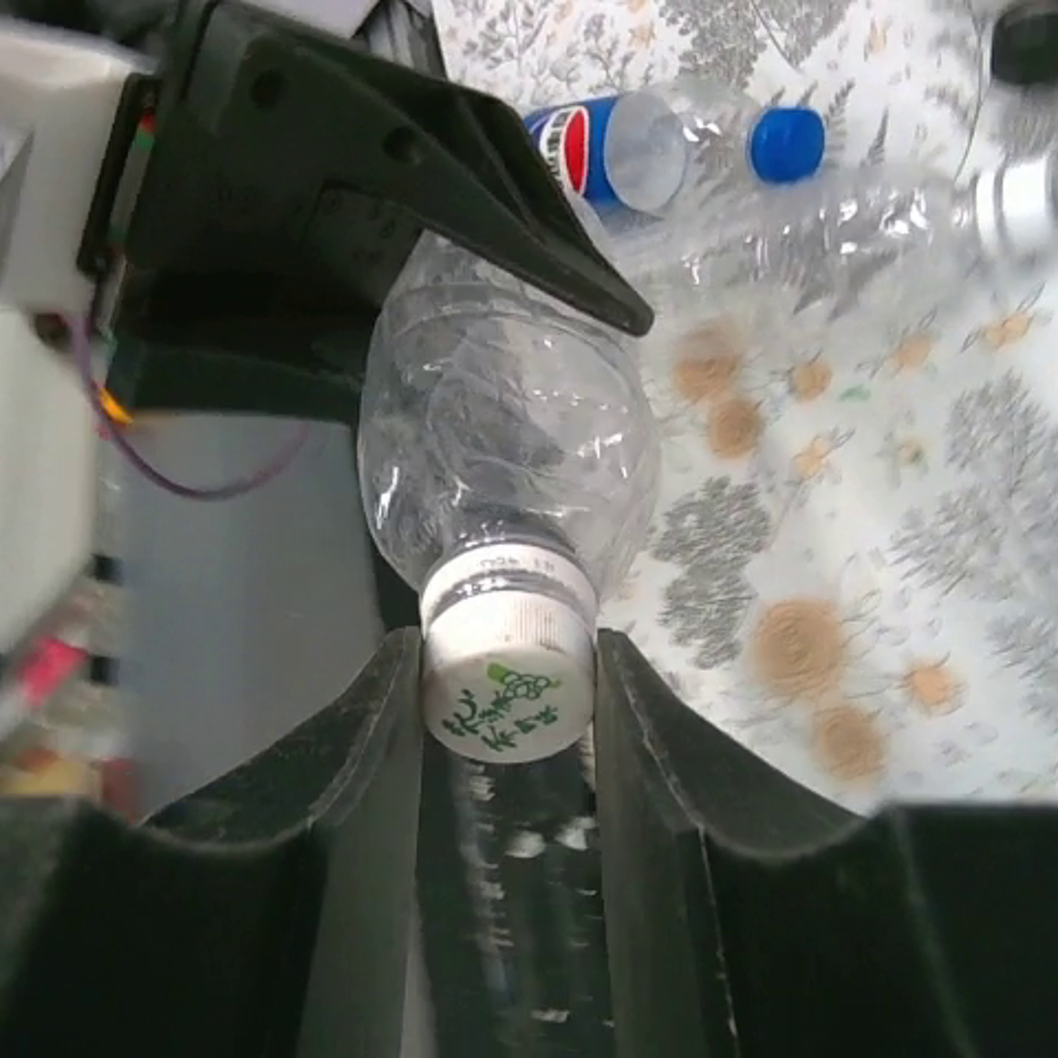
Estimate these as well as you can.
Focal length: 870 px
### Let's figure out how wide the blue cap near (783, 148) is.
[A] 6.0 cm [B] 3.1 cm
B

